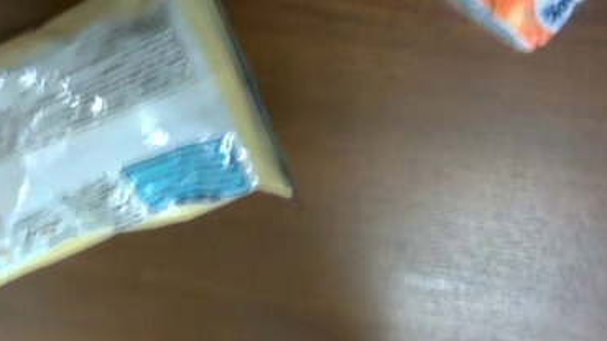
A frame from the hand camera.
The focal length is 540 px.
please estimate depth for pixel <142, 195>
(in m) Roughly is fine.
roughly 0.27 metres
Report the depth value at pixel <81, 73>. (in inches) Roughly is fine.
roughly 9 inches
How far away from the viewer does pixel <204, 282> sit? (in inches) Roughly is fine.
roughly 13 inches
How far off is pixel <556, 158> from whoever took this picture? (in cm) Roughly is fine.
roughly 31 centimetres
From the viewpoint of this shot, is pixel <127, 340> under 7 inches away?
no
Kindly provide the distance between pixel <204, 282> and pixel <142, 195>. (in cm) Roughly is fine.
roughly 9 centimetres
